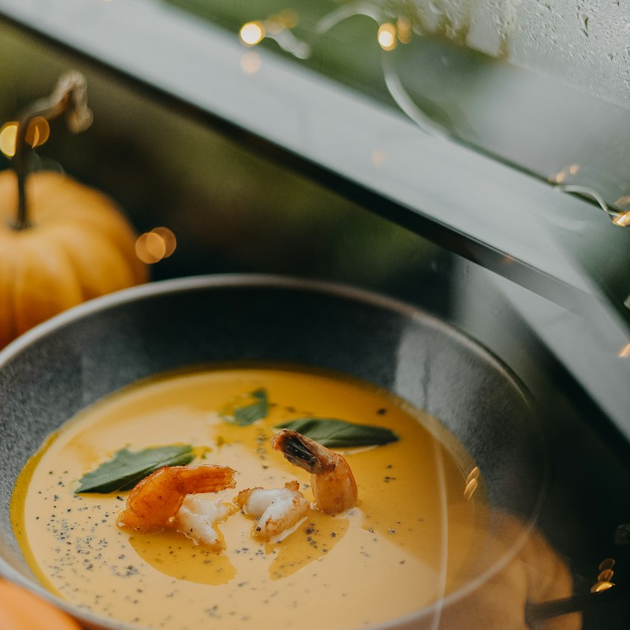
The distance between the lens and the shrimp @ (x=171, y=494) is 50.2 cm.
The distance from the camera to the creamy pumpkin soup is 51.0 cm.
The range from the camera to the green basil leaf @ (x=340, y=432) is 54.9 cm.
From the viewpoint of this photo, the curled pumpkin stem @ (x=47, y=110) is 63.4 cm away.
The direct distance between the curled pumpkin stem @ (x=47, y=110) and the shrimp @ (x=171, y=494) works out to 19.4 cm.
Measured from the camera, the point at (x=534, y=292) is 52.9 cm away.
